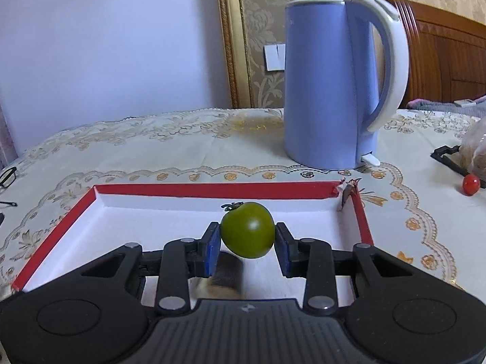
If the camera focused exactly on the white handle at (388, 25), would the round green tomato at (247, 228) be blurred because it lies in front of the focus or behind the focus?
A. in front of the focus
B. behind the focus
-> A. in front of the focus
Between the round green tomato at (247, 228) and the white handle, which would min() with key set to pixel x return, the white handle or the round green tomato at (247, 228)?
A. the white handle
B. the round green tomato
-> B. the round green tomato
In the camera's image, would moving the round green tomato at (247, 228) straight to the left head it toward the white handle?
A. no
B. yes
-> A. no
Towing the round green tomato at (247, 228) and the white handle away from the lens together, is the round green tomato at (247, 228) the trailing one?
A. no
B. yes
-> B. yes
